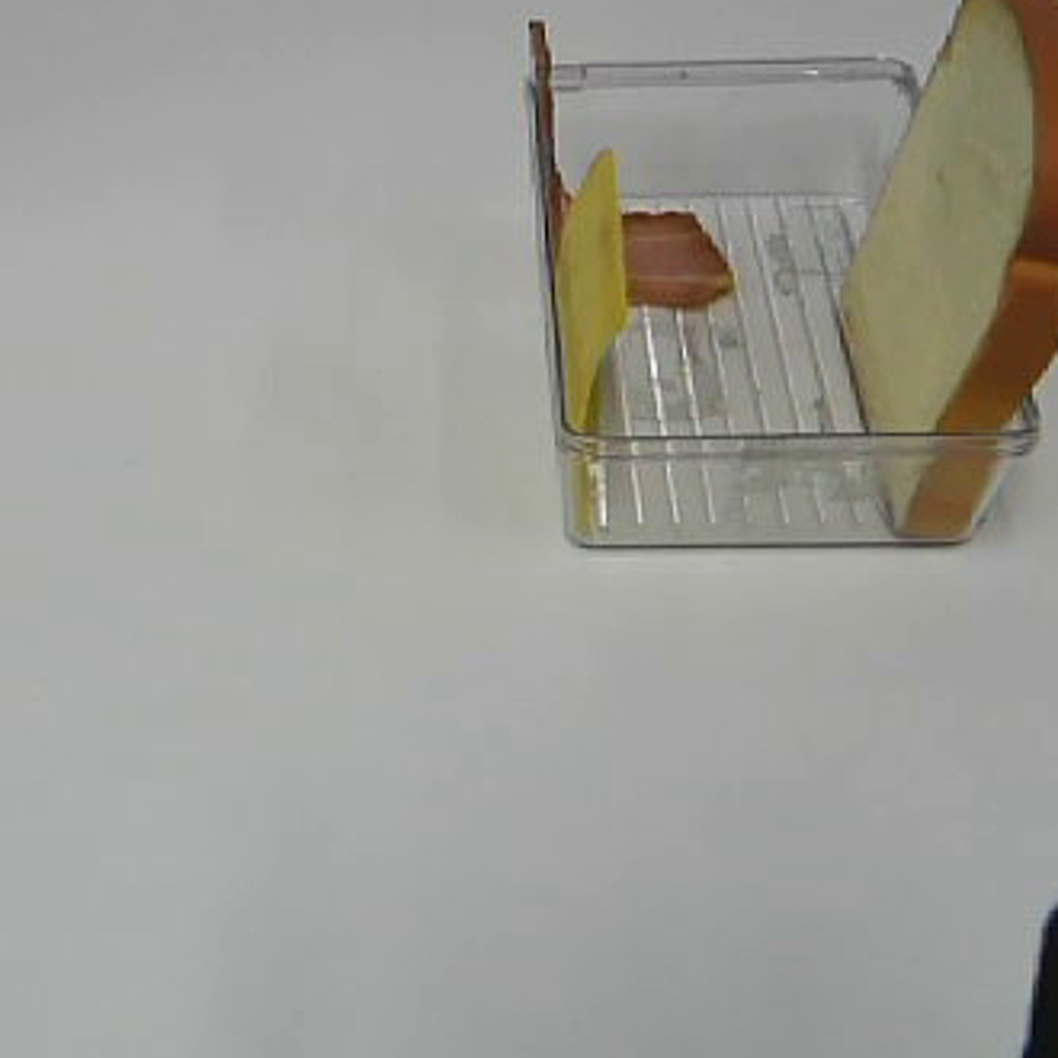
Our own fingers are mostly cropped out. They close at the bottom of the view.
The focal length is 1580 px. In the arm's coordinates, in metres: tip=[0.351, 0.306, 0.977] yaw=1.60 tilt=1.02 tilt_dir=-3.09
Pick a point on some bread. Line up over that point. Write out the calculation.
Bread: pixel (960, 293)
Where the gripper would land: below the image
Gap right in the image ≈ 0.151 m
Gap up in the image ≈ 0.289 m
Image right, in the arm's axes = (cos(yaw), sin(yaw)) = (cos(1.60), sin(1.60)) = (-0.029, 1.000)
Image up, in the arm's axes = (-sin(yaw), cos(yaw)) = (-1.000, -0.029)
Move = gap right × image right + gap up × image up = 0.151 × (-0.029, 1.000) + 0.289 × (-1.000, -0.029) = (-0.293, 0.143) m
Goal = tip + move = (0.351, 0.306) + (-0.293, 0.143) = (0.058, 0.449) m
Length of the move = √((-0.293)² + 0.143²) = 0.326 m
Already lined up (within 0.02 m)? 0.326 ≥ 0.02, so no
